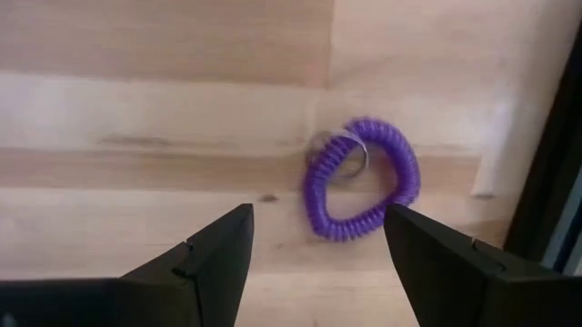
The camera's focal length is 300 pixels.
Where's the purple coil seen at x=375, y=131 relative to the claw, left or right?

Right, that's it.

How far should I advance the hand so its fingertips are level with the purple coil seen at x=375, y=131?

2.6 centimeters from the fingertips.

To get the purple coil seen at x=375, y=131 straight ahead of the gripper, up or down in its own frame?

It's up in the gripper's frame.

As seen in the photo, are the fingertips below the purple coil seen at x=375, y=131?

Yes.

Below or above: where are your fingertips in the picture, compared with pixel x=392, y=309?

The fingertips appear above pixel x=392, y=309 in the picture.

